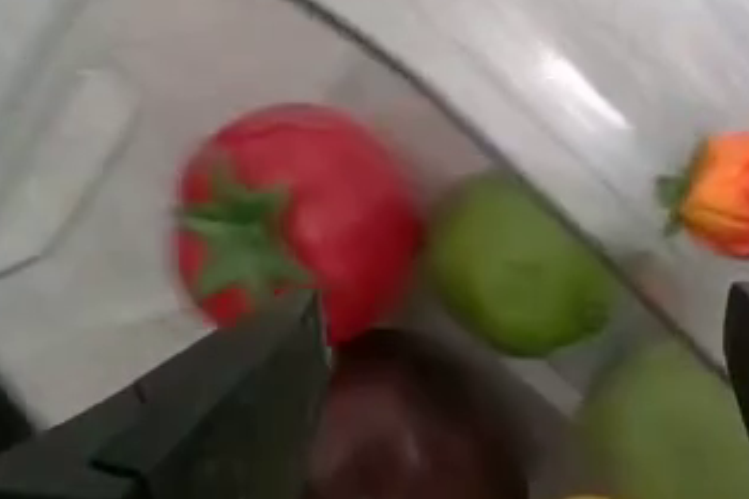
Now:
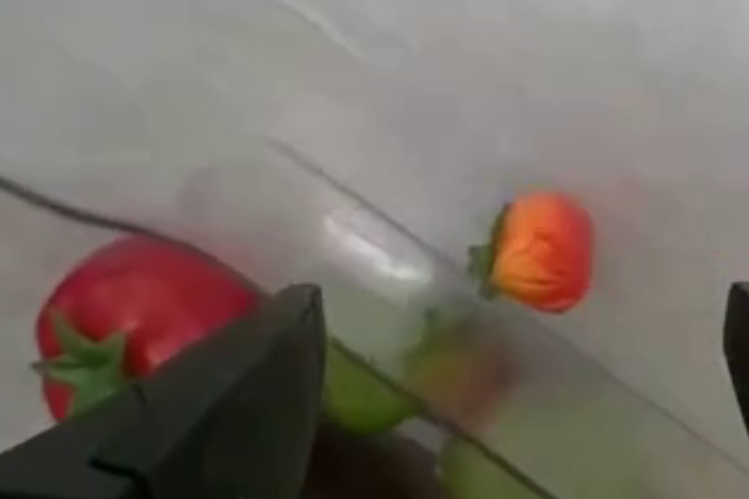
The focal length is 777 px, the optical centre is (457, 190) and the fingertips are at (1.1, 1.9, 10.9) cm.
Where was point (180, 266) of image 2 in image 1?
[345, 138]
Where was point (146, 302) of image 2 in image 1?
[305, 167]
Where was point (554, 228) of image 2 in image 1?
out of view
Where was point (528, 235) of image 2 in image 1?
[739, 163]
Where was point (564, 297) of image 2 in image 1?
out of view
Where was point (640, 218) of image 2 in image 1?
out of view
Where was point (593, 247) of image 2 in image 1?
out of view
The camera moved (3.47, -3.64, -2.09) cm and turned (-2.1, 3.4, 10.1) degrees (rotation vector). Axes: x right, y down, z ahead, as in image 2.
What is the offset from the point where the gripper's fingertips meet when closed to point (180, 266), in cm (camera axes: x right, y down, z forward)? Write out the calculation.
In image 1: (345, 138)
Lens distortion: small
Without the rotation = (345, 138) rotated by (2.1, -3.4, -10.1) degrees = (287, 134)
Parallax in y = 134 - 266 = -132 px
Pixels from centre = 134 - 190 = -56 px
Depth = (focal length · move down - pixels from centre · move ahead) / parallax = (777 · (-3.64) - (-56) · (-2.09)) / (-132) = (-2828.28 - 117.04) / (-132) = -2945.32 / (-132) = 22.3 cm
Right of the camera = (x - centre x) · depth / focal length = (180 - 457) · 22.3 / 777 = -7.9 cm
Down from the camera = (y - centre y) · depth / focal length = (266 - 190) · 22.3 / 777 = 2.2 cm
From the fingertips = (right, down, depth) - fingertips = (-7.9, 2.2, 22.3) - (1.1, 1.9, 10.9) = (-9.0, 0.3, 11.4) cm
Would the fingertips close on that exact spot? no
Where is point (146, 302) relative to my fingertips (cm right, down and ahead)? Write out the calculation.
In image 1: (305, 167)
Lens distortion: small
Without the rotation = (305, 167) rotated by (2.1, -3.4, -10.1) degrees = (252, 170)
Parallax in y = 170 - 302 = -132 px
Pixels from centre = 170 - 190 = -20 px
Depth = (focal length · move down - pixels from centre · move ahead) / parallax = (777 · (-3.64) - (-20) · (-2.09)) / (-132) = (-2828.28 - 41.8) / (-132) = -2870.08 / (-132) = 21.7 cm
Right of the camera = (x - centre x) · depth / focal length = (146 - 457) · 21.7 / 777 = -8.7 cm
Down from the camera = (y - centre y) · depth / focal length = (302 - 190) · 21.7 / 777 = 3.1 cm
From the fingertips = (right, down, depth) - fingertips = (-8.7, 3.1, 21.7) - (1.1, 1.9, 10.9) = (-9.8, 1.2, 10.8) cm
Would the fingertips close on that exact spot? no
